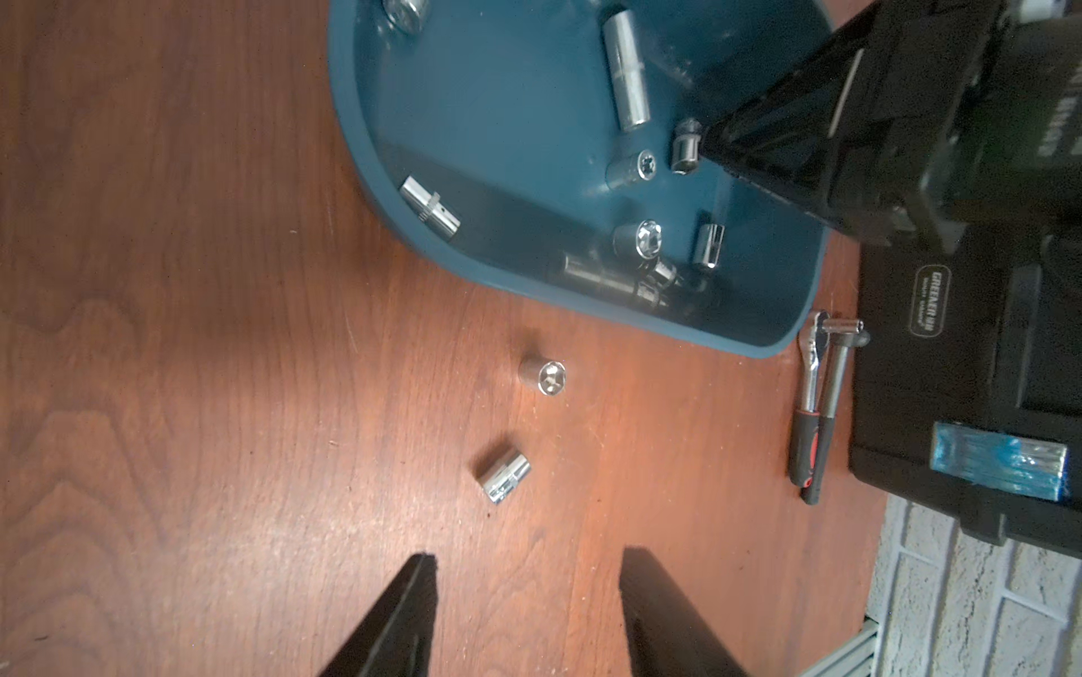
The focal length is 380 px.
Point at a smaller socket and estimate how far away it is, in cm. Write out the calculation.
Position in the image: (637, 167)
Edges: (606, 175), (656, 163)
Span in pixels = √((656 - 606)² + (175 - 163)²) = 51 px
Real span ≈ 2.7 cm
Distance = focal length × real span / span in pixels = 380 × 2.7 / 51 = 20.1 cm
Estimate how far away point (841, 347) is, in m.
0.36
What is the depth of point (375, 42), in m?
0.15
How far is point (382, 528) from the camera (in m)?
0.17
